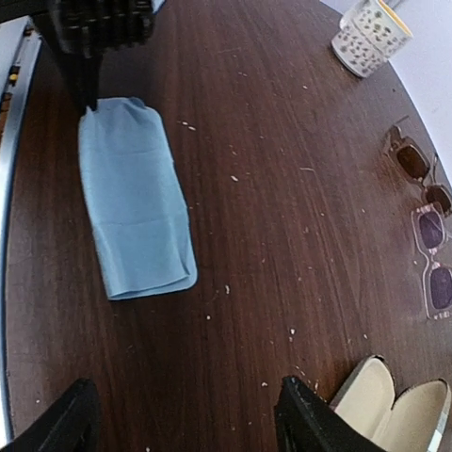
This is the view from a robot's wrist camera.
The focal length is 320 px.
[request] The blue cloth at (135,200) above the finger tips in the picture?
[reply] yes
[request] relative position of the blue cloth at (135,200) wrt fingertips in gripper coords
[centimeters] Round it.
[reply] left: 3, up: 2, forward: 12
